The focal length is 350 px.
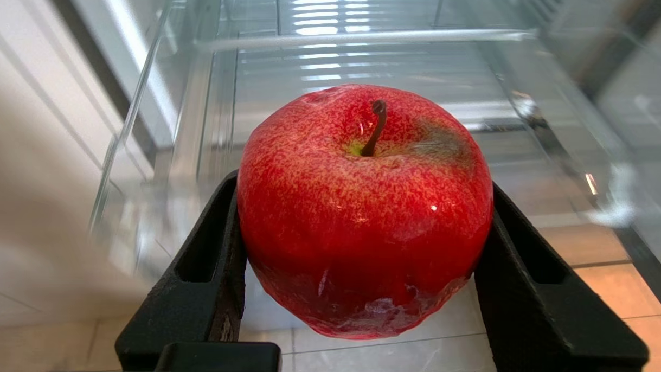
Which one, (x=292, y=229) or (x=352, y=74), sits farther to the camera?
(x=352, y=74)

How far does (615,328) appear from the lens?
0.064 metres

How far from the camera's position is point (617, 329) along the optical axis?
0.064 metres

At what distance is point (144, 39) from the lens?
1.140 ft

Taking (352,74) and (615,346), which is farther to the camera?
(352,74)

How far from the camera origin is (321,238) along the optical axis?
0.074 metres

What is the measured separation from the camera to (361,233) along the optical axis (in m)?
0.073

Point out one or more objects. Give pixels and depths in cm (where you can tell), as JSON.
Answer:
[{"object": "clear drawer", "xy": [327, 63]}, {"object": "glossy red apple", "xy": [365, 209], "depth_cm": 7.3}]

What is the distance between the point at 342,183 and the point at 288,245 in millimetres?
18

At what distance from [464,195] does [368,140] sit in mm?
29

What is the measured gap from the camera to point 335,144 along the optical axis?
0.293 feet

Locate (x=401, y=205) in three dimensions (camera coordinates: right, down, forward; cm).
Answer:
(1.5, 0.4, 7.4)

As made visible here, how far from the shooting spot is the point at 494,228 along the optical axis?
3.48 inches

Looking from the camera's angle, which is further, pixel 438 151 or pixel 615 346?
pixel 438 151

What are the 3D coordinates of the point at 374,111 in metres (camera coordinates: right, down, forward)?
(0.012, -0.021, 0.098)

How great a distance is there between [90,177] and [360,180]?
583 millimetres

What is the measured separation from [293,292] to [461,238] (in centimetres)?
4.1

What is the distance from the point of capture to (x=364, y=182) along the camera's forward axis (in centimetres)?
7.7
